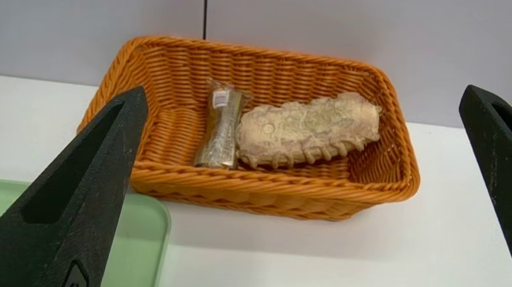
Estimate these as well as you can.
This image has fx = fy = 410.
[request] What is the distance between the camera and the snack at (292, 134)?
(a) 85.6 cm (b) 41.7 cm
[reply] (b)
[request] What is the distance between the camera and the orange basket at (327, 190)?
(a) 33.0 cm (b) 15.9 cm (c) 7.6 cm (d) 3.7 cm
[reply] (a)
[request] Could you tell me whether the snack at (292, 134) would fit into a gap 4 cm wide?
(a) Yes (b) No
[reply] (b)
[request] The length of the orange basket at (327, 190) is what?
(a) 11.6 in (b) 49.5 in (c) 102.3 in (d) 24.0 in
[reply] (a)
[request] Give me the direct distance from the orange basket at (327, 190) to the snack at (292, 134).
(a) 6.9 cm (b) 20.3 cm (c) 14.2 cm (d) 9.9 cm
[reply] (d)
